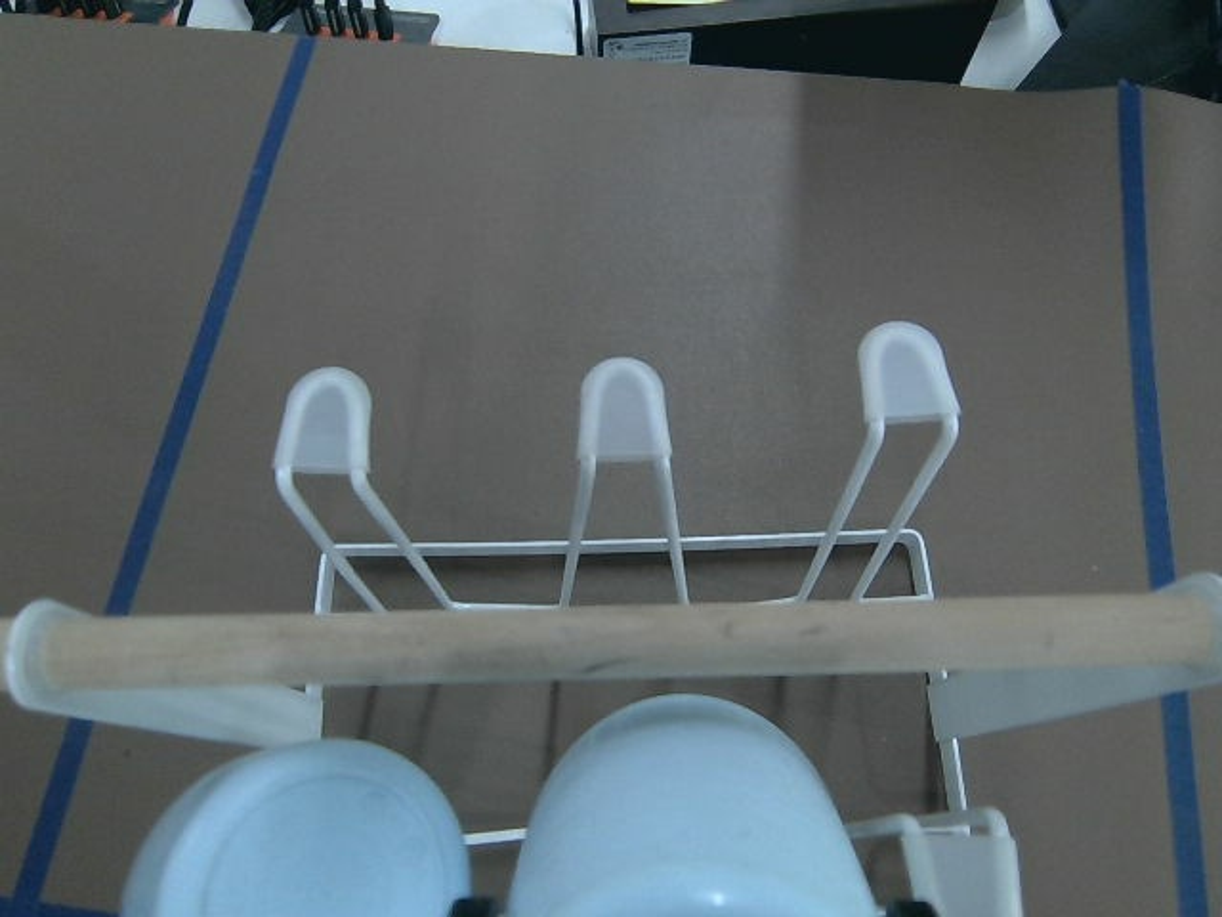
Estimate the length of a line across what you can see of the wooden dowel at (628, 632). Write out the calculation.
True size ≈ 1.3 cm
Edges: (628, 605), (629, 676)
Size in the image = √((629 − 628)² + (676 − 605)²) = 71 px
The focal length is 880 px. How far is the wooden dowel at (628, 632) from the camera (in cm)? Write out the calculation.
Distance from the camera = focal length × true size ÷ size in the image = 880 × 1.3 ÷ 71 = 16.1 cm
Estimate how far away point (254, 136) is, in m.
0.421
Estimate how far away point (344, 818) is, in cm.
16.7
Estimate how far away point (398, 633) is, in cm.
16.2
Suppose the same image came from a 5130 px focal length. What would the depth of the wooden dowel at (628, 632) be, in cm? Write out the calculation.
Distance from the camera = focal length × true size ÷ size in the image = 5130 × 1.3 ÷ 71 = 93.9 cm
